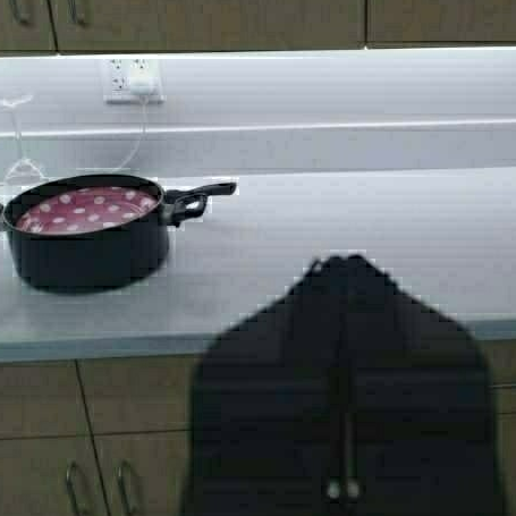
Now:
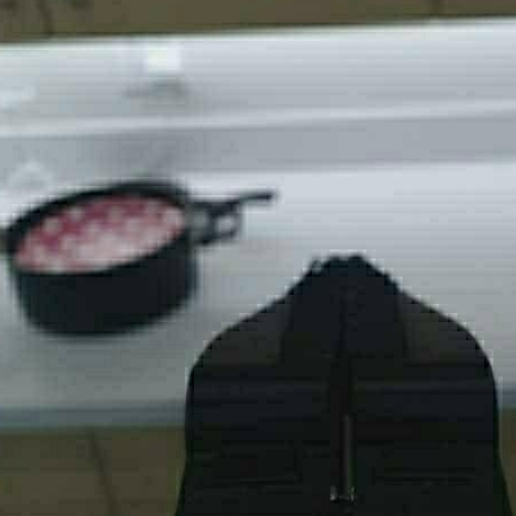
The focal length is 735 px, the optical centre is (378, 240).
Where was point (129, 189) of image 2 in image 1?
[112, 181]
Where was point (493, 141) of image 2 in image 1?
[424, 154]
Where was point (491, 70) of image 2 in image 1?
[422, 94]
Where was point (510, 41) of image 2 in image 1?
[439, 70]
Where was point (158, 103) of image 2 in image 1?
[135, 112]
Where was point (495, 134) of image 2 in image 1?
[425, 148]
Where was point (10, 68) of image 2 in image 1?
[7, 77]
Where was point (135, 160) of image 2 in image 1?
[113, 161]
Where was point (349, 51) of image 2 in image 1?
[303, 74]
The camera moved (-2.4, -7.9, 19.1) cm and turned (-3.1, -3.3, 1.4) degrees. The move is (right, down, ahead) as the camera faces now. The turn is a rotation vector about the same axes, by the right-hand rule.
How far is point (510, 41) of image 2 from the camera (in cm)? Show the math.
In image 1: (439, 70)
Lens distortion: small
With the camera's turn undone = (439, 70) rotated by (3.1, 3.3, -1.4) degrees = (478, 24)
Disparity in x = 478 − 510 = -32 px
Pixels from centre = 478 − 378 = 100 px
Depth = (focal length × move right − pixels from centre × move ahead) ÷ disparity = (735 × (-2.4) − 100 × 19.1) ÷ (-32) = (-1764 − 1910) ÷ (-32) = -3674 ÷ (-32) = 114.8 cm
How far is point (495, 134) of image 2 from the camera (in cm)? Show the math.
In image 1: (425, 148)
Lens distortion: small
With the camera's turn undone = (425, 148) rotated by (3.1, 3.3, -1.4) degrees = (466, 105)
Disparity in x = 466 − 495 = -29 px
Pixels from centre = 466 − 378 = 88 px
Depth = (focal length × move right − pixels from centre × move ahead) ÷ disparity = (735 × (-2.4) − 88 × 19.1) ÷ (-29) = (-1764 − 1680.8) ÷ (-29) = -3444.8 ÷ (-29) = 118.8 cm
